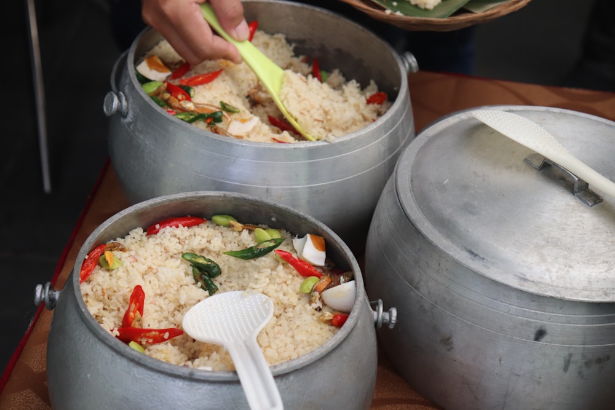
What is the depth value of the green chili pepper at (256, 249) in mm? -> 1007
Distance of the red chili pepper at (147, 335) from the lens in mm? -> 921
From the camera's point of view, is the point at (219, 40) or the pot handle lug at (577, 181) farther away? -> point at (219, 40)
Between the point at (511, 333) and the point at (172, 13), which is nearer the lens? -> point at (511, 333)
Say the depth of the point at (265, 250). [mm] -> 1006
